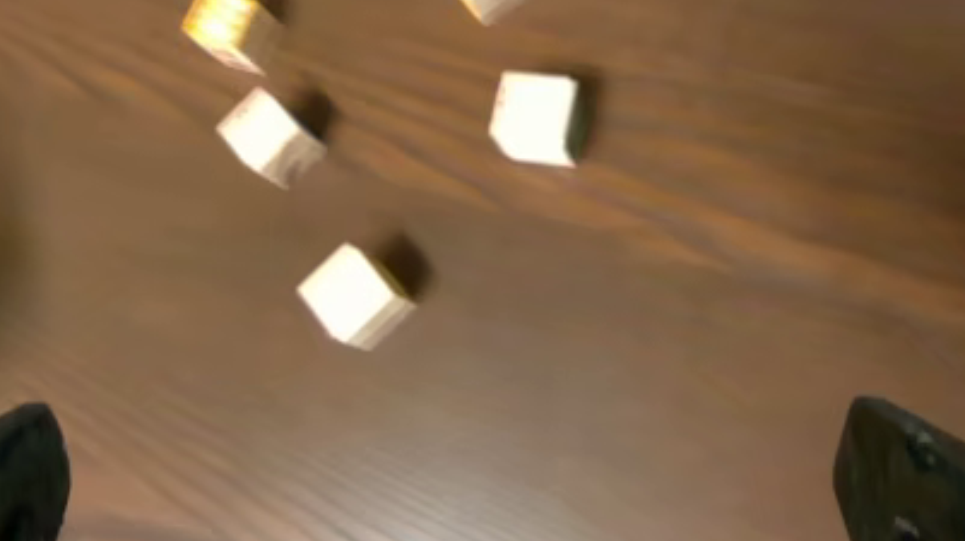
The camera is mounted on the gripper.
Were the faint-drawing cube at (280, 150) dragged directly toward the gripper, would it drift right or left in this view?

Right.

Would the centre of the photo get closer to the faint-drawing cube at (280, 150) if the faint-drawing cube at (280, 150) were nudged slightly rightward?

Yes.

